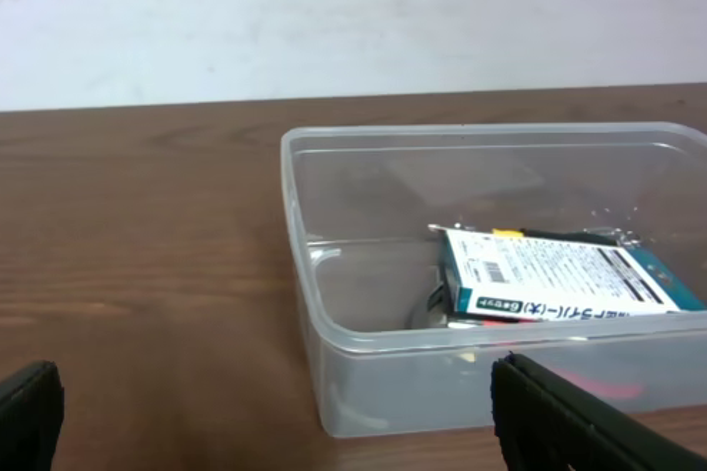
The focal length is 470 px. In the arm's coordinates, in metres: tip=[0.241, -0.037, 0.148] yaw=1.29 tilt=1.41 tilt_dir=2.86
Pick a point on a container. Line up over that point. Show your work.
Container: at (647, 179)
Going straight down, the gripper lands: below the picture
Gap right in the picture ≈ 0.284 m
Gap up in the picture ≈ 0.256 m
Picture right, in the arm's axes = (cos(yaw), sin(yaw)) = (cos(1.29), sin(1.29)) = (0.277, 0.961)
Picture up, in the arm's axes = (-sin(yaw), cos(yaw)) = (-0.961, 0.277)
Move = gap right × picture right + gap up × picture up = 0.284 × (0.277, 0.961) + 0.256 × (-0.961, 0.277) = (-0.167, 0.344) m
Goal = tip + move = (0.241, -0.037) + (-0.167, 0.344) = (0.074, 0.307) m
Length of the move = √((-0.167)² + 0.344²) = 0.382 m
Lined up to begin with (within 0.02 m)? 0.382 ≥ 0.02, so no
